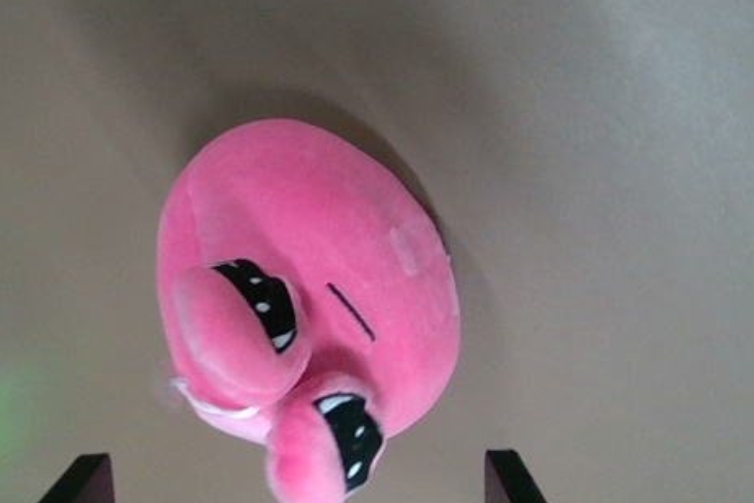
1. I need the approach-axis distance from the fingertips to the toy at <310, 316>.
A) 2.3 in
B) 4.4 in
B) 4.4 in
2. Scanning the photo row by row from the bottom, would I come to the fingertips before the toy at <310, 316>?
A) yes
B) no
A) yes
